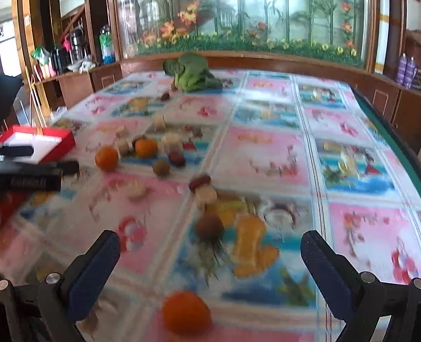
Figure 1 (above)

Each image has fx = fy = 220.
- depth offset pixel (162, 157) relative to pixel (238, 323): 174mm
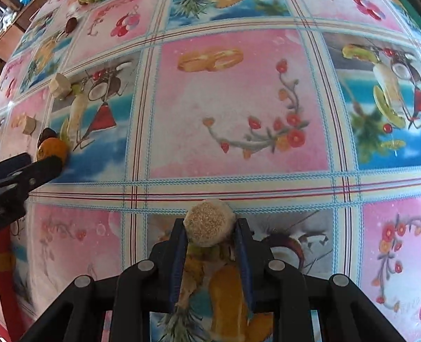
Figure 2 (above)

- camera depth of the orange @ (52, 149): 151mm
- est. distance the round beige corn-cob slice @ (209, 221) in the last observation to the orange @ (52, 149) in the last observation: 151mm
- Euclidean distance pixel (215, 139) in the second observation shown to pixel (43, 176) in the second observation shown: 135mm
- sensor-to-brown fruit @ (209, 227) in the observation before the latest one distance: 188mm
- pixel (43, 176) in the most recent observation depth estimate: 129mm
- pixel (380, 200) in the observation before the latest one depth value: 213mm
